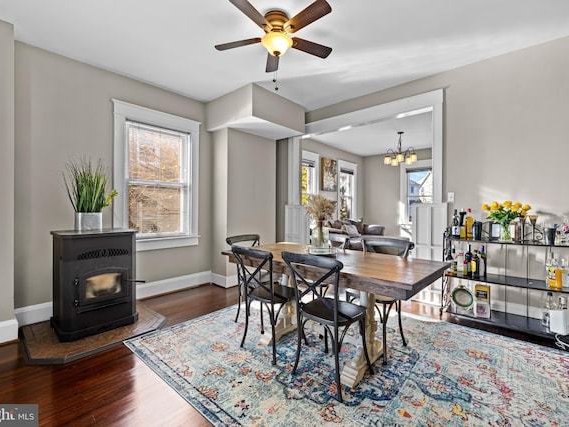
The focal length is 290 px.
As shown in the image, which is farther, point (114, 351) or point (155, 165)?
point (155, 165)

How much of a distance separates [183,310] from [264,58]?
9.76ft

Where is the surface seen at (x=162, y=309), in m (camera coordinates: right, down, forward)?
(-1.41, 1.11, 3.37)

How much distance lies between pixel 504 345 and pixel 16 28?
518cm

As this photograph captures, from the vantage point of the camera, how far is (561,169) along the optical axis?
2.78 meters

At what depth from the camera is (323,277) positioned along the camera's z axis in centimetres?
181

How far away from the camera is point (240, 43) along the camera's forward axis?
7.91ft

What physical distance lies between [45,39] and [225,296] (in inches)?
132

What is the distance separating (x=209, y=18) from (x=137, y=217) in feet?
8.17

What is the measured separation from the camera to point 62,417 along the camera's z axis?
1.65 metres

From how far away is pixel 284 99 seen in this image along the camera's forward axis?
4340 millimetres

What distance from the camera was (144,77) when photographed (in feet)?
12.0

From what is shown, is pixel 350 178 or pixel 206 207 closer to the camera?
pixel 206 207

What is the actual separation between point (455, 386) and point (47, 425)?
2430 mm

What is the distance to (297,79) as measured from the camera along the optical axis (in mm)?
3742

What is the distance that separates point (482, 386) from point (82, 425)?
242 cm

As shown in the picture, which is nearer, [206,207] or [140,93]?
[140,93]

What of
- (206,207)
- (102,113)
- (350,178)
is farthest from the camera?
(350,178)

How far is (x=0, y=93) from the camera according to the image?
102 inches

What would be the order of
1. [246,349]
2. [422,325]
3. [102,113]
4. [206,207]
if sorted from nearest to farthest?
[246,349], [422,325], [102,113], [206,207]

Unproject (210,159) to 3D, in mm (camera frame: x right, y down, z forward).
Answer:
(-1156, -845, 4566)

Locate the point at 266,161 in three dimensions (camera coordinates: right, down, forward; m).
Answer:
(-0.30, -0.87, 4.88)

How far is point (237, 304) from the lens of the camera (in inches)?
140
